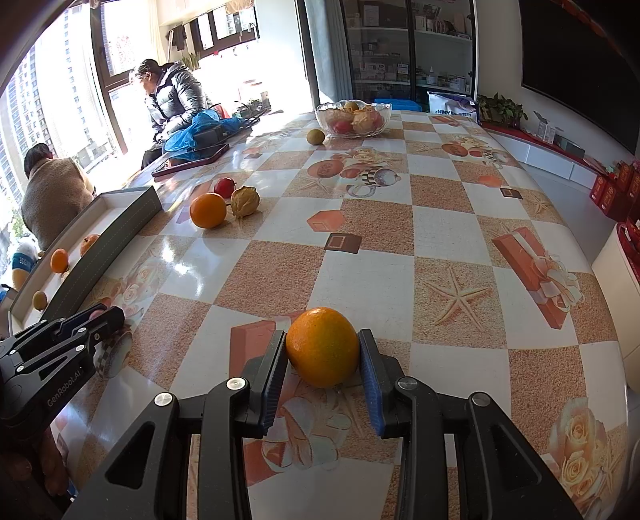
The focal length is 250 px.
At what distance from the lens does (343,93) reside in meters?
1.224

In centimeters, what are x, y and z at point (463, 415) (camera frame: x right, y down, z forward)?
(4.6, 4.5, 6.1)

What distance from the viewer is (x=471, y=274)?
150mm

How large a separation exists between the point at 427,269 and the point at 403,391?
0.106 m

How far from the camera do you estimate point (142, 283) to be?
0.181 m

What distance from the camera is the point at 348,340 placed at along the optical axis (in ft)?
0.347

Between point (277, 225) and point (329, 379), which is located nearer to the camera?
point (329, 379)

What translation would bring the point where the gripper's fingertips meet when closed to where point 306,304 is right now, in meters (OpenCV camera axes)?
(-0.010, -0.019, 0.022)

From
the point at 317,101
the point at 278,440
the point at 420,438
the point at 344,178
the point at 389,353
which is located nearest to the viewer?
the point at 420,438

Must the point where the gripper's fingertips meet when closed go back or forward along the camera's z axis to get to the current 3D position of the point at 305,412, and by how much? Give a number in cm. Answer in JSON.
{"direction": "back", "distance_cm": 2.1}

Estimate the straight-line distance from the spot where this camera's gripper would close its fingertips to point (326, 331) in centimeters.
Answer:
2.8

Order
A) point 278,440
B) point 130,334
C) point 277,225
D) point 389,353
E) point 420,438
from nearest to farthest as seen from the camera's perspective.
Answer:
1. point 420,438
2. point 278,440
3. point 389,353
4. point 130,334
5. point 277,225

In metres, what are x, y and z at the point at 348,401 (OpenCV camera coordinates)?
(0.013, 0.061, 0.110)

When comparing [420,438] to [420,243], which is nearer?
[420,438]

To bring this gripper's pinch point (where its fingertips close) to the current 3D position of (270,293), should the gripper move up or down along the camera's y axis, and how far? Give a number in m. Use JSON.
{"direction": "up", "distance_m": 0.025}

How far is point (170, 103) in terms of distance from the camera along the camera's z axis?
3.035 ft

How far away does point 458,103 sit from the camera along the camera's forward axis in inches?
44.47

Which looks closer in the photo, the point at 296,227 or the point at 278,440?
the point at 278,440

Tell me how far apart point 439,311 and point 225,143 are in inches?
17.78

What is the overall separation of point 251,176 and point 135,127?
2.057 m

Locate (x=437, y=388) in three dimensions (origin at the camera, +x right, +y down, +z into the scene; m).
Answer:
(0.058, 0.057, 0.107)

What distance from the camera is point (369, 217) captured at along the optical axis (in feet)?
0.656

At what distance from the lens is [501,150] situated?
11.43 inches

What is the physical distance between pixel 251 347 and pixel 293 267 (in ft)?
0.210

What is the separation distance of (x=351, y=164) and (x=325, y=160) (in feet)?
0.117

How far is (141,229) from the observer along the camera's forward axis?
24.4cm

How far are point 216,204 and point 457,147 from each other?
1.142ft
